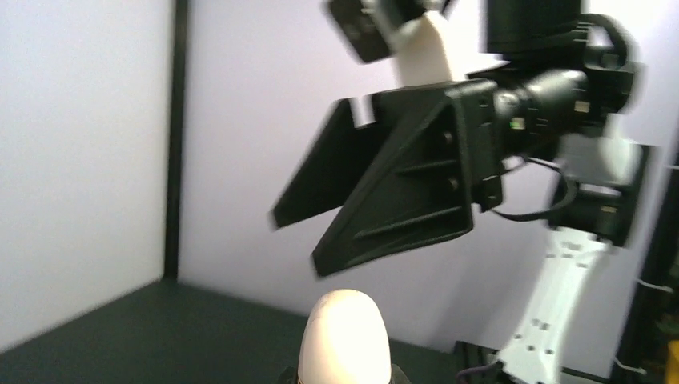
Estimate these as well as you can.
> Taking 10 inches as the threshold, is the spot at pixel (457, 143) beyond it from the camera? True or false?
false
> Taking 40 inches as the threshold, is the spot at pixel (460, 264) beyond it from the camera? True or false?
false
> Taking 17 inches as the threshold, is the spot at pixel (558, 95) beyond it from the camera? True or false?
false
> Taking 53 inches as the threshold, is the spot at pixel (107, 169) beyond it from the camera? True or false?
false
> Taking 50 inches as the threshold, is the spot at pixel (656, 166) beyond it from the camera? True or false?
false
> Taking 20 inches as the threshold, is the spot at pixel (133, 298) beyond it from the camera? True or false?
true
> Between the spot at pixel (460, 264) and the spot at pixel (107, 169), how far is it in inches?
29.3
